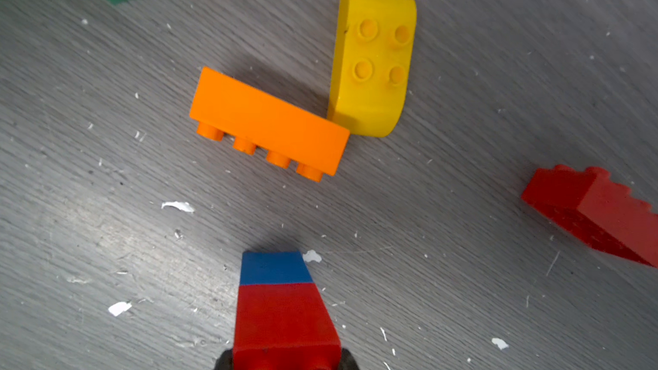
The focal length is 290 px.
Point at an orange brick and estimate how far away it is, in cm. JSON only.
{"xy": [233, 109], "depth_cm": 11.0}
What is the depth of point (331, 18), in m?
0.14
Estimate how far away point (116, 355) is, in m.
0.15
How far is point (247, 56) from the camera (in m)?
0.14
